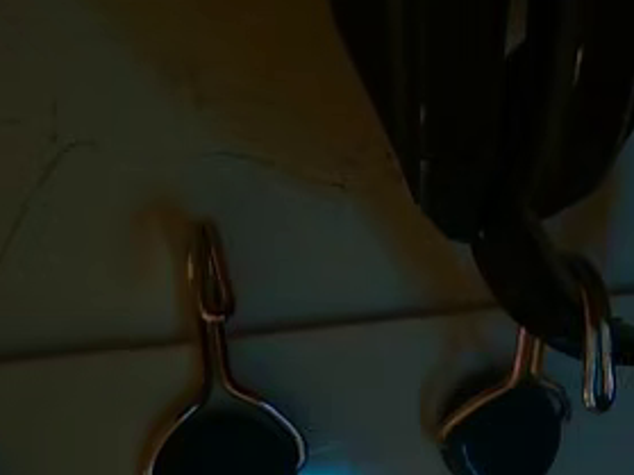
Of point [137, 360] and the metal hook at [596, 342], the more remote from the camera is point [137, 360].
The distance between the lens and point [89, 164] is 5.1 inches.
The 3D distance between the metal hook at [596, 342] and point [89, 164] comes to 2.9 inches.
